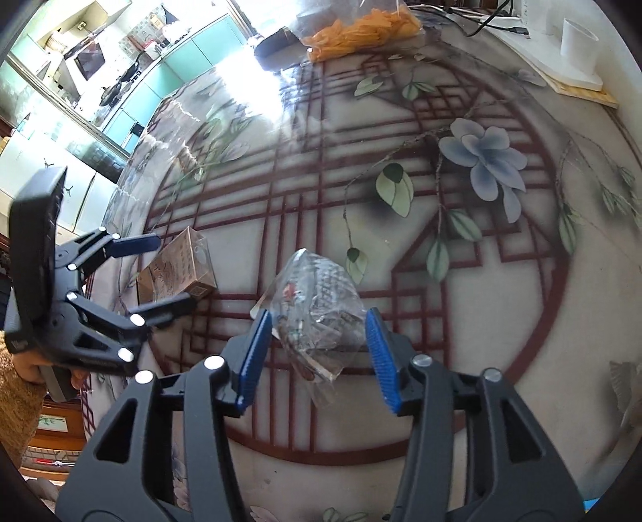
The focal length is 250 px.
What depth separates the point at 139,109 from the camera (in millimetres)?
1479

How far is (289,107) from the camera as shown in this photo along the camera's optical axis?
0.23 m

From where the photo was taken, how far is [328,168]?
0.18 m

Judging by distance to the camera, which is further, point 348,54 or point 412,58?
point 348,54

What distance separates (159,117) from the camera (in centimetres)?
42.3

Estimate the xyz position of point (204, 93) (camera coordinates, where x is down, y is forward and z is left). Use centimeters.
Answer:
(-30.1, 36.1, 21.9)

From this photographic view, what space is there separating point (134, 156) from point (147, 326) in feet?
1.53

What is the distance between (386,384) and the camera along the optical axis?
75 mm

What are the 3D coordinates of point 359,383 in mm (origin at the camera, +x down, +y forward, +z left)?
(75, 125, -23)

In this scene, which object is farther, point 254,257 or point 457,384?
point 254,257

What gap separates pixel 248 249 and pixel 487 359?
0.18 m

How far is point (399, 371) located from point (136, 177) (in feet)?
1.56

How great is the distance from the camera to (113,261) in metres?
0.28

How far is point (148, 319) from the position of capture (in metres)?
0.13

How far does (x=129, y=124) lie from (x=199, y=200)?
2163 millimetres

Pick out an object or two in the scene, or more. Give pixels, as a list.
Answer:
- white paper roll [578, 43]
- crumpled clear plastic wrapper [316, 313]

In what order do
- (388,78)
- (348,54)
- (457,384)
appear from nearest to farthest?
(457,384), (388,78), (348,54)

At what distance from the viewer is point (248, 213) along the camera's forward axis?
0.647ft
